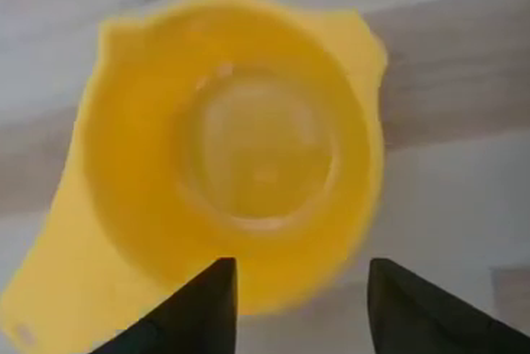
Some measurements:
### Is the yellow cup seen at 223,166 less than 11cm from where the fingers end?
Yes.

